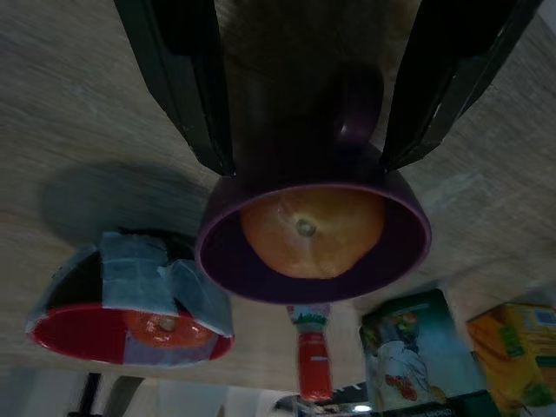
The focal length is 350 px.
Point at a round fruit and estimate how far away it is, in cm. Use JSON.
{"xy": [306, 232], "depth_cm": 13.8}
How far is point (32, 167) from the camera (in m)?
0.179
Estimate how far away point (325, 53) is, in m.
0.131
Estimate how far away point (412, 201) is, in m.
0.111
